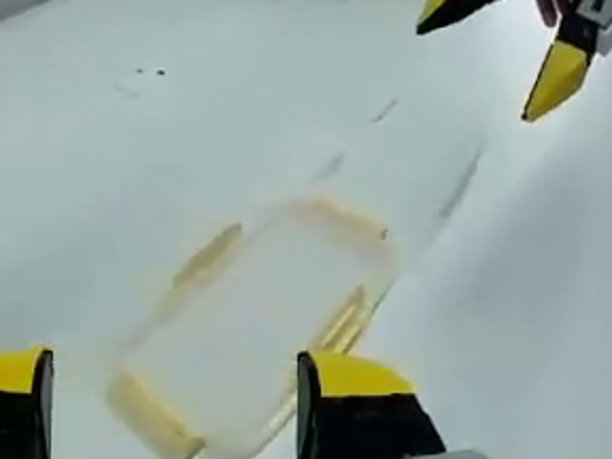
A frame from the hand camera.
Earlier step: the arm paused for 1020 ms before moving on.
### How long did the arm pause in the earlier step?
1020 ms

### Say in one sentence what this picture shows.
Yellow-tipped black gripper fingers are seen around a pale surface with tan strips laid out in a rough rectangle.

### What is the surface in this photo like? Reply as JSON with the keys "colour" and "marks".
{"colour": "white", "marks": "a few dark smudges and specks"}

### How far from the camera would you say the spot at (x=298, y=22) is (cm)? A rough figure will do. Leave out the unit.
62

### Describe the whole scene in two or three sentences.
A whitish surface fills most of the view, with several tan, stick-like strips forming a rough four-sided outline and a few dark marks nearby. Black gripper fingers with yellow tips show along the bottom edge, and another similar pair is at the top right. The image is somewhat blurry.

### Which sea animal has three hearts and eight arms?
An octopus

